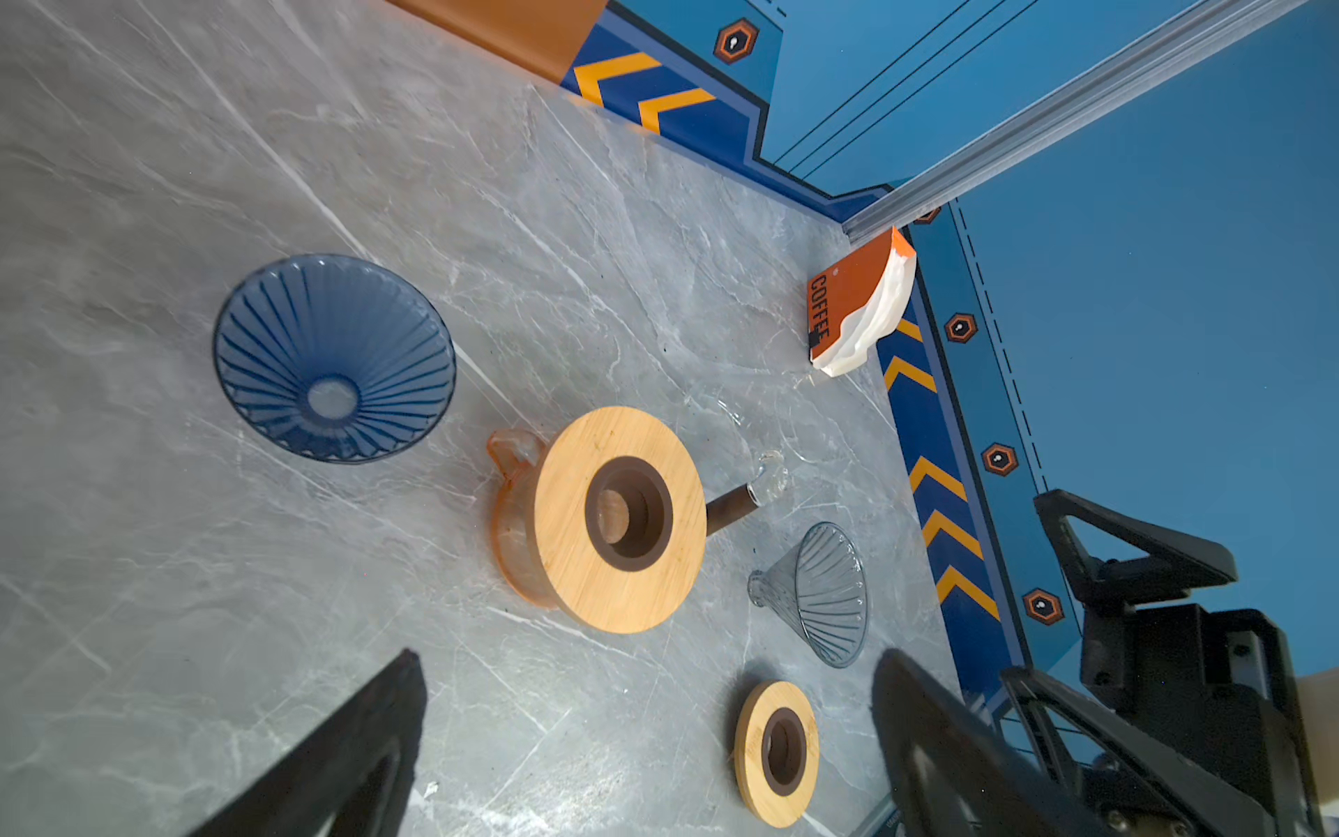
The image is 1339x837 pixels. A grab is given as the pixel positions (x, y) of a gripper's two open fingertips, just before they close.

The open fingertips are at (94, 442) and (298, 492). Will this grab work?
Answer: No

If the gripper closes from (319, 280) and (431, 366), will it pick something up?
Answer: No

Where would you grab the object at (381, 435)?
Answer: [[153, 348], [333, 409]]

